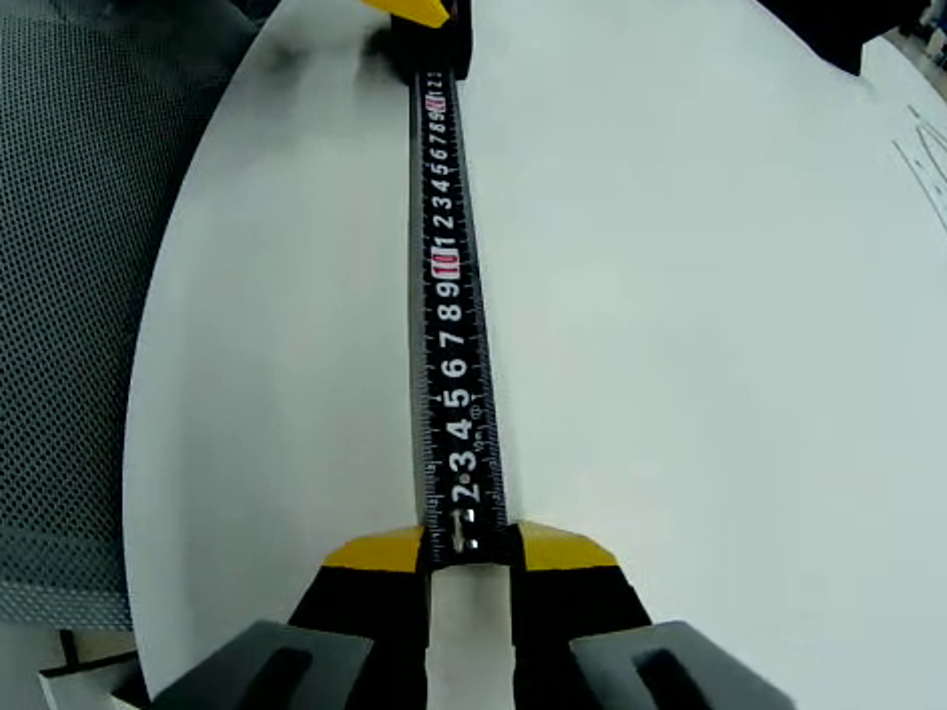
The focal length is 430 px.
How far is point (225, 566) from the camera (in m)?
0.120
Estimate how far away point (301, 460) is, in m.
0.136
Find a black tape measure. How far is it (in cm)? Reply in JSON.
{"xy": [456, 432], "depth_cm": 12.6}
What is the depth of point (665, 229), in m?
0.167
